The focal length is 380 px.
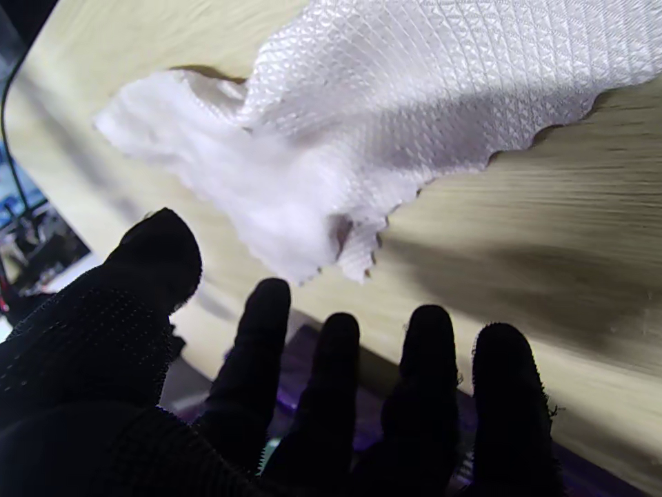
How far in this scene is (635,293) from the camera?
12.9 cm

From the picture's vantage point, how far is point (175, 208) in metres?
0.334

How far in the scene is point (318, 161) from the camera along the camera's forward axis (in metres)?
0.171

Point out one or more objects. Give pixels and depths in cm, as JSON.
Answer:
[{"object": "cloth", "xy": [419, 96], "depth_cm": 12.7}]

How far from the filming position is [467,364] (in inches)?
8.37

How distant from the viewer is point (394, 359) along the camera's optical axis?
26.1 centimetres

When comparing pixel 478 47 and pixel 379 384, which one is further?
pixel 379 384

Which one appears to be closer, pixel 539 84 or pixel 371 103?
pixel 539 84

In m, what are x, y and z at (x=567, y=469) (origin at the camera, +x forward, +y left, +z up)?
(0.199, -0.120, -0.112)

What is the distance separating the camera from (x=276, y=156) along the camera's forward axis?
0.188 metres

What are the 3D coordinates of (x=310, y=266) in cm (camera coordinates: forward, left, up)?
(24.1, 1.4, -1.1)

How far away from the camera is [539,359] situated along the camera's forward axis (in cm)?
17.6

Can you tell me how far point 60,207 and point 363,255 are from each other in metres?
0.698

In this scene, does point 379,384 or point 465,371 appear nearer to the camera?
point 465,371

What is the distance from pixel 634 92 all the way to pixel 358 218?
106mm

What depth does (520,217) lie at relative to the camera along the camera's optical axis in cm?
13.6

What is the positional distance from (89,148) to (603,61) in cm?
41.4

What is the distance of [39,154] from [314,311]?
19.13 inches
